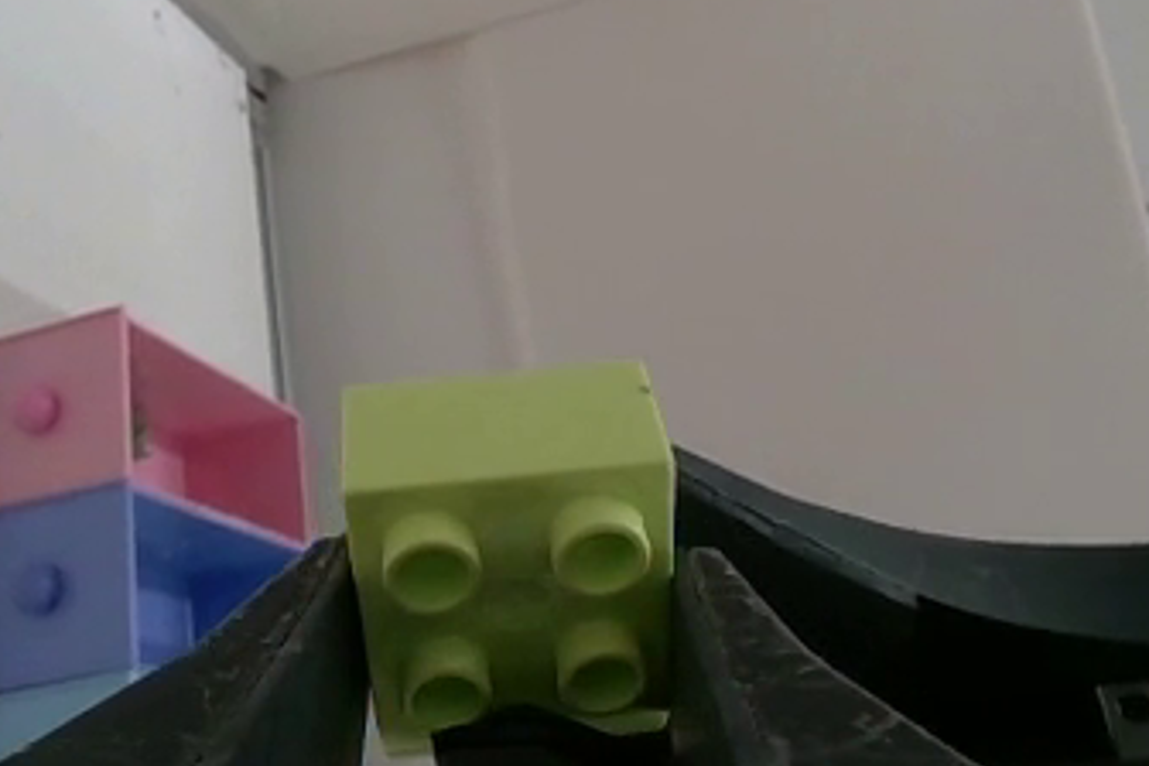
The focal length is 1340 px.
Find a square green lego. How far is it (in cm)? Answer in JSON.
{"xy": [507, 497], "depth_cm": 12.8}
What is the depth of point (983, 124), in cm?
85.8
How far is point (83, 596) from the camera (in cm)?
51.4
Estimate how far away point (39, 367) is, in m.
0.549
